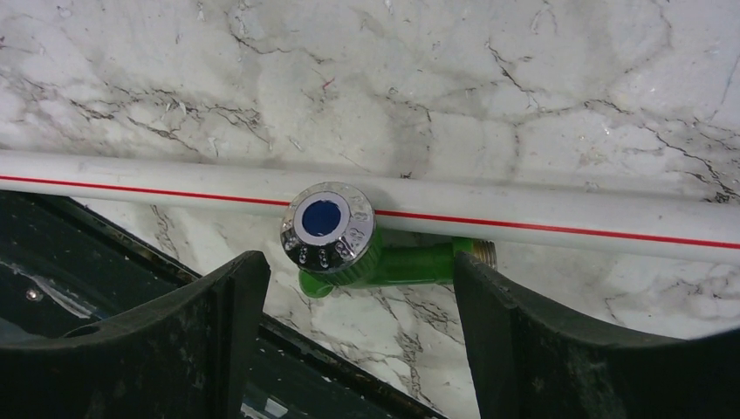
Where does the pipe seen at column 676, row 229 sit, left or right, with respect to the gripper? right
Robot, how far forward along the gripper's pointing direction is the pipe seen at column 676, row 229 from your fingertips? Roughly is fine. roughly 1 centimeter
